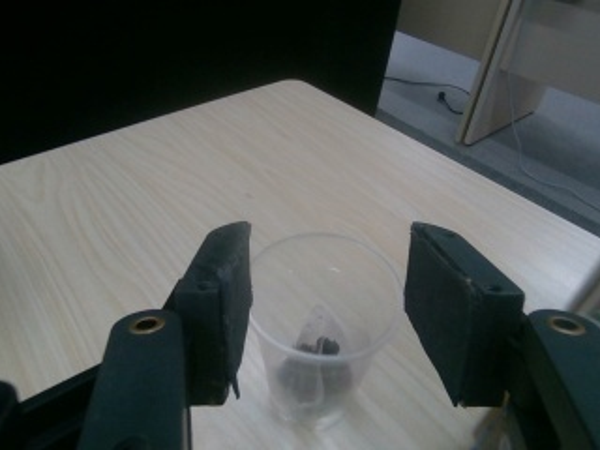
More than 200 millimetres between the camera and the wooden table at pixel [83, 216]? Return a boolean.

true

Please identify which of the surface at [145, 177] and the surface at [499, 293] is nearest the camera.

the surface at [499, 293]

From the wooden table at pixel [83, 216], how far is the surface at [79, 60]?

548 millimetres

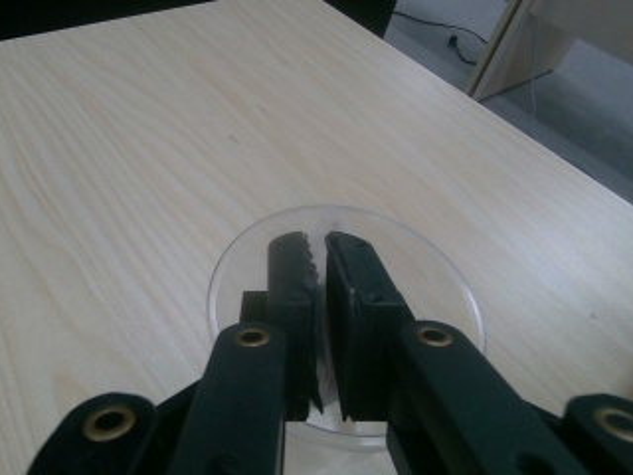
More than 100 millimetres between the camera and the surface at [246, 400]? Return a boolean.

false

Please identify which of the surface at [523, 382] and the surface at [542, 149] is nearest the camera.

the surface at [523, 382]

From the surface at [236, 113], how far is the surface at [523, 382]?

238 millimetres

